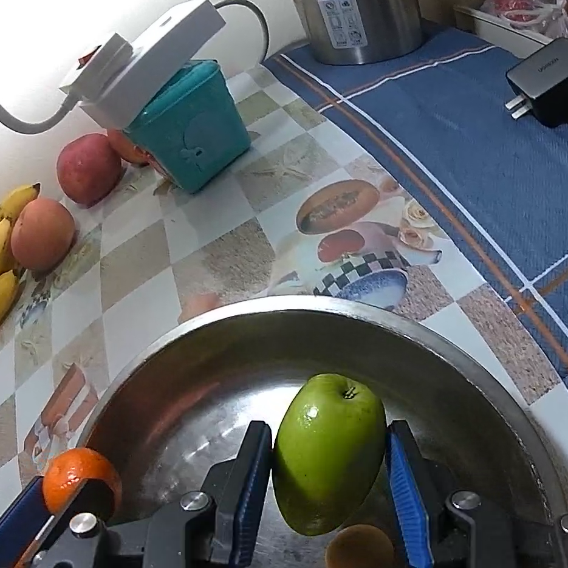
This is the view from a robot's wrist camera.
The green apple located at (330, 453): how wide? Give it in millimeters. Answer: 34 mm
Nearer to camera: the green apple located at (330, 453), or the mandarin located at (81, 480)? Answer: The green apple
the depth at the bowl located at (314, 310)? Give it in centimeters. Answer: 15.6 cm
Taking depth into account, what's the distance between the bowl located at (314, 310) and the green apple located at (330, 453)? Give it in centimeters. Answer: 6.9 cm
